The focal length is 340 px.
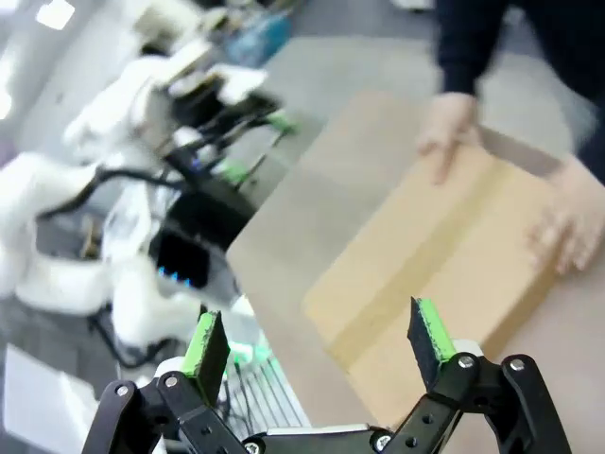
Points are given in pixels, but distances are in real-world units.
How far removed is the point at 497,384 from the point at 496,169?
410 mm

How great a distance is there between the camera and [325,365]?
63.0 cm

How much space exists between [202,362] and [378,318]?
1.295 feet

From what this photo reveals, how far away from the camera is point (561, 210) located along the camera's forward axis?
11.65 inches

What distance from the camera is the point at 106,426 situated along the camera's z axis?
74 mm

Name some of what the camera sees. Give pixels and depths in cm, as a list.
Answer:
- box [440,254]: 43.5 cm

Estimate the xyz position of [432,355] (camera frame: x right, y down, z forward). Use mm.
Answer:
(46, 40, 106)

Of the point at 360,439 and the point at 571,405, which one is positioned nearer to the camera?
the point at 360,439

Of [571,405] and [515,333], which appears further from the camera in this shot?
[515,333]

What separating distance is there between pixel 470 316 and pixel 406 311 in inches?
3.85

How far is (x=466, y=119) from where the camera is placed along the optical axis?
1.442ft

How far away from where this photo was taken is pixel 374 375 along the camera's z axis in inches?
17.50

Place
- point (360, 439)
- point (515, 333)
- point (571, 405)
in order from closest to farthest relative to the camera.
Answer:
1. point (360, 439)
2. point (571, 405)
3. point (515, 333)

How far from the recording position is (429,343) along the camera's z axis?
0.110 m

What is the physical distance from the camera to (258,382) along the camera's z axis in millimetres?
846

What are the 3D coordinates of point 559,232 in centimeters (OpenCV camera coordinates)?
(28.6, -0.6, 30.1)

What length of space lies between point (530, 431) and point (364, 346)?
1.401ft

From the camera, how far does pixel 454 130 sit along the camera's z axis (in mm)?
445
